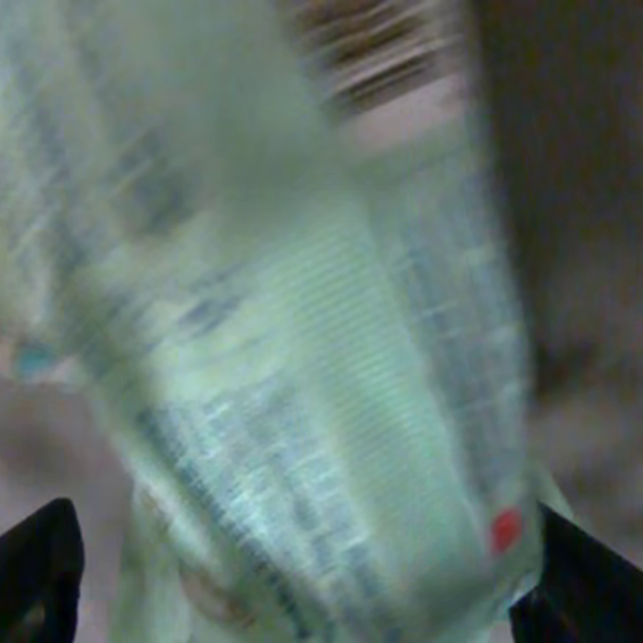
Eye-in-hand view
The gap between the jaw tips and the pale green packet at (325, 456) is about 3 centimeters.
